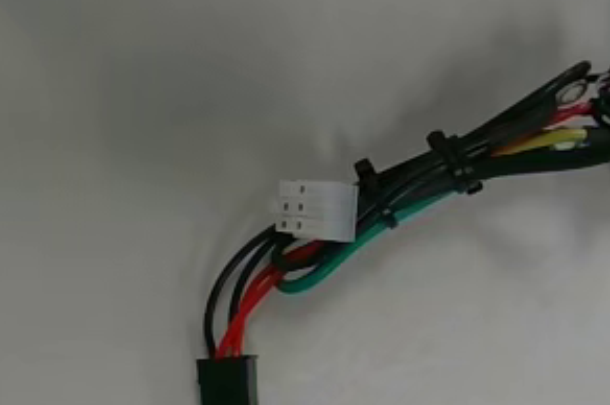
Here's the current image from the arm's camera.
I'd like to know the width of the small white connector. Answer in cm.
1.4 centimeters
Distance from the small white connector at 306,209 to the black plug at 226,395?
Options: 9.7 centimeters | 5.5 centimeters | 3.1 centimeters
5.5 centimeters
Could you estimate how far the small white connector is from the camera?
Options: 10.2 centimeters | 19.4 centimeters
19.4 centimeters
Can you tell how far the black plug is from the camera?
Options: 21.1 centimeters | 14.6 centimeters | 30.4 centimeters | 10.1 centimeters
21.1 centimeters
